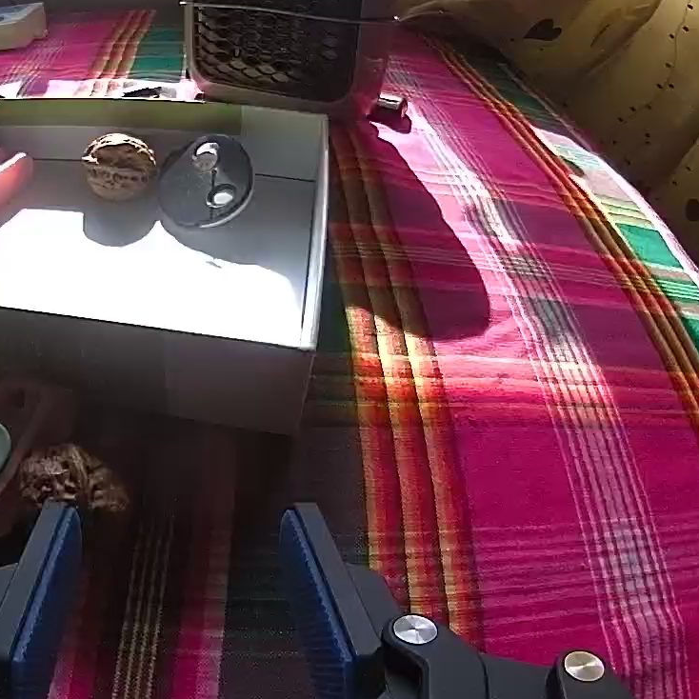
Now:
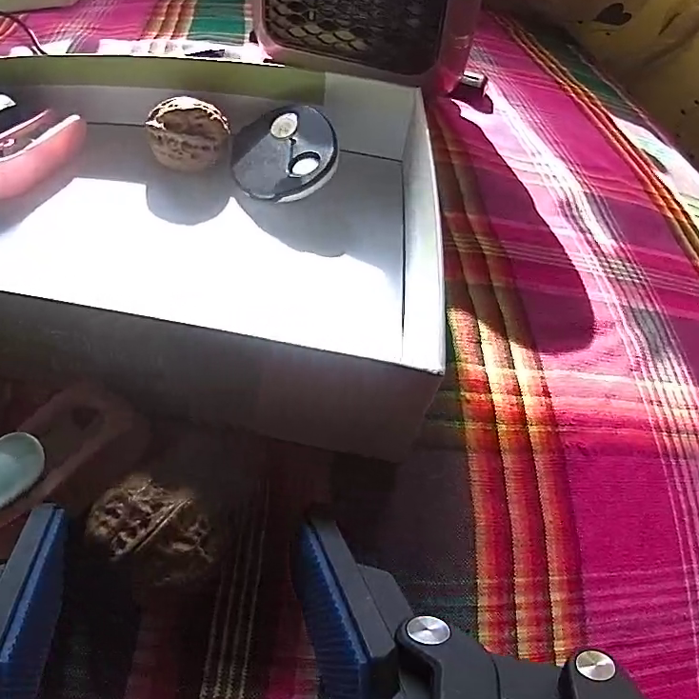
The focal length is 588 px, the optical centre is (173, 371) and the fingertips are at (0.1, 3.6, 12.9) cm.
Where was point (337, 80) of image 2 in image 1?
[252, 112]
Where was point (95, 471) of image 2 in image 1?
[34, 447]
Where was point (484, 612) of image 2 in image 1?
[375, 561]
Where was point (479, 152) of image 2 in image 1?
[391, 169]
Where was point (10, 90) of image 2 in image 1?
out of view
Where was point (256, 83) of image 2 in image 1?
[180, 118]
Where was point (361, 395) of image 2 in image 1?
[248, 375]
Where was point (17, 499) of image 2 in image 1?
out of view
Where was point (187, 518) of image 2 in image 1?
[107, 481]
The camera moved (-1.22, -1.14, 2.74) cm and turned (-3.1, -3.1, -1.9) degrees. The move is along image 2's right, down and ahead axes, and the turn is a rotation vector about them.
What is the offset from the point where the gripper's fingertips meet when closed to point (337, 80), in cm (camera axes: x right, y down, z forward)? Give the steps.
Match in image 1: (252, 112)
Lens distortion: too large to triangulate
Depth by eye ~ 20.0 cm
Right of the camera ~ 6.3 cm
Down from the camera ~ -11.2 cm
From the fingertips = (right, down, depth) - fingertips = (6.3, -11.2, 20.0) - (0.1, 3.6, 12.9) = (6.2, -14.8, 7.1) cm
Between the fingers? no
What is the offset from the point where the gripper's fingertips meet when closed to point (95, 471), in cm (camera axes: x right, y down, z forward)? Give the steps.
Match in image 1: (34, 447)
Lens distortion: small
Corrected for the turn = (34, 447) rotated by (3.1, 3.1, 1.9) degrees = (66, 410)
Disparity in y = 410 - 471 = -61 px
Pixels from centre = 410 - 371 = 39 px
Depth = (focal length * move down - pixels from centre * move ahead) / disparity = (588 * (-1.14) - 39 * 2.74) / (-61) = (-670.32 - 106.86) / (-61) = -777.18 / (-61) = 12.7 cm
Right of the camera = (x - centre x) * depth / focal length = (95 - 173) * 12.7 / 588 = -1.7 cm
Down from the camera = (y - centre y) * depth / focal length = (471 - 371) * 12.7 / 588 = 2.2 cm
From the fingertips = (right, down, depth) - fingertips = (-1.7, 2.2, 12.7) - (0.1, 3.6, 12.9) = (-1.8, -1.4, -0.2) cm
Between the fingers? maybe
